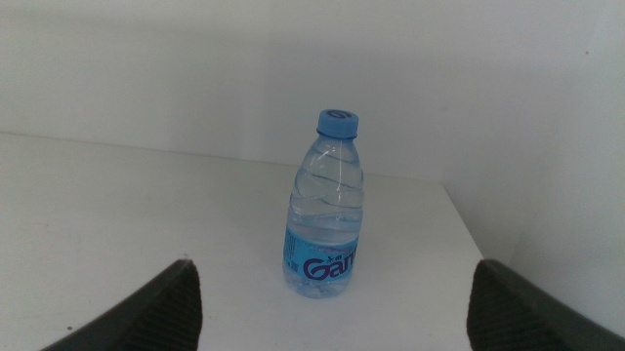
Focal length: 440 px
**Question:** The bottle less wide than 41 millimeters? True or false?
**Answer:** False

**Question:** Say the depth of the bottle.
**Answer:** The bottle has a depth from the camera of 356 millimeters.

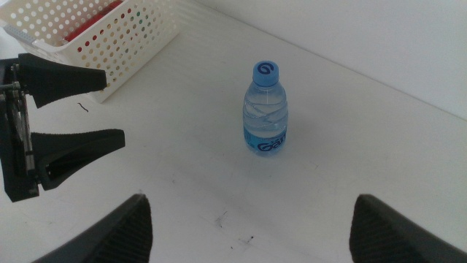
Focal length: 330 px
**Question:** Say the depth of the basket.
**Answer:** The basket has a depth from the camera of 566 millimeters.

